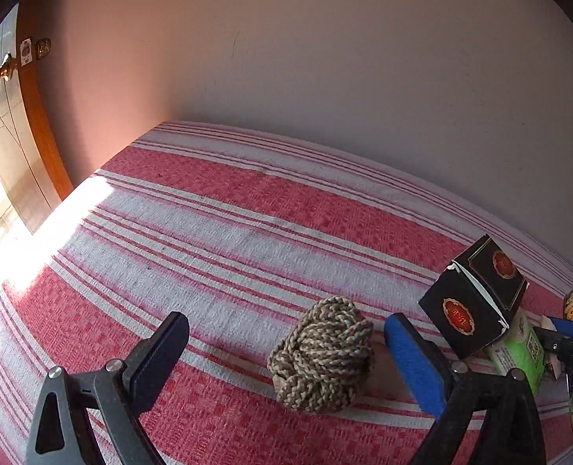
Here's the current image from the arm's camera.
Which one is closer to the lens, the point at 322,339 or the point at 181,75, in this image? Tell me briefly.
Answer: Looks like the point at 322,339.
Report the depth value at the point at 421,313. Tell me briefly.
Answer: Close to 14.0 cm.
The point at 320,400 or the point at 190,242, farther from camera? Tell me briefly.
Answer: The farther one is the point at 190,242.
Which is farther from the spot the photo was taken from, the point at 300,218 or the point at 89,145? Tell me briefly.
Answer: That would be the point at 89,145.
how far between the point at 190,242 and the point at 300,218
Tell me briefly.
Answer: It's about 8.4 cm.
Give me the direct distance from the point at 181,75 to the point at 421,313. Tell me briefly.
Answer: Somewhere around 38.9 cm.
